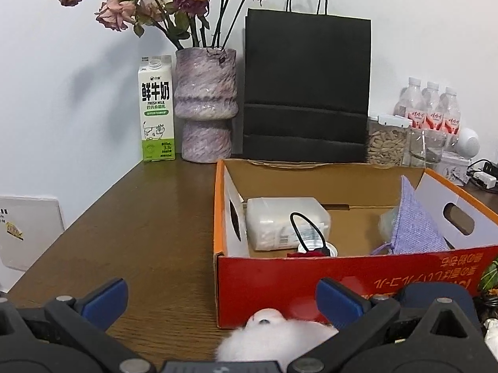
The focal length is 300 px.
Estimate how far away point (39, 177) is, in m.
0.819
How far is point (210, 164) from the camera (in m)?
0.620
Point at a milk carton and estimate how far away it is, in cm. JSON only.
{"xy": [156, 113], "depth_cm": 60.3}
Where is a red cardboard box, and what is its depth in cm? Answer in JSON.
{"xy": [364, 279], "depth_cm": 19.4}
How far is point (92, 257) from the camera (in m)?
0.310
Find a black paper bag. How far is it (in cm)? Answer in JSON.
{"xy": [306, 85], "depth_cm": 53.6}
